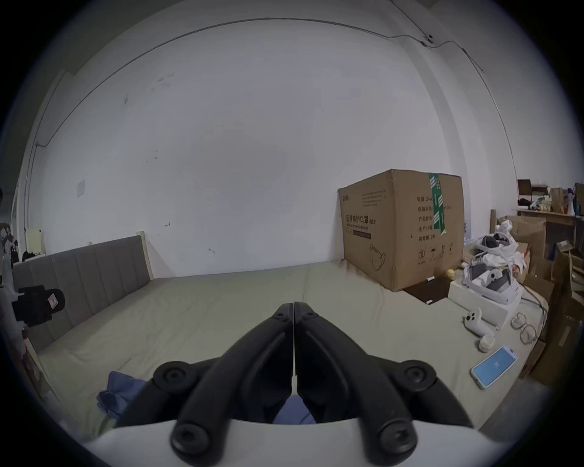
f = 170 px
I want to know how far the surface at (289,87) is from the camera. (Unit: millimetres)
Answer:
Estimated at 1040 millimetres.
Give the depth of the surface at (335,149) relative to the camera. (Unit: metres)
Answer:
Roughly 1.134 metres from the viewpoint.
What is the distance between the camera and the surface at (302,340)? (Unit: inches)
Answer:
It's 3.2 inches away.
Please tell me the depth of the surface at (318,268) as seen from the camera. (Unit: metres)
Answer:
Approximately 1.043 metres.
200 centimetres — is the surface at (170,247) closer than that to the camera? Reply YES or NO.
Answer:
YES.
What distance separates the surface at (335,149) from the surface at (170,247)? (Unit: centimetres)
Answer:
They're about 142.0 centimetres apart.
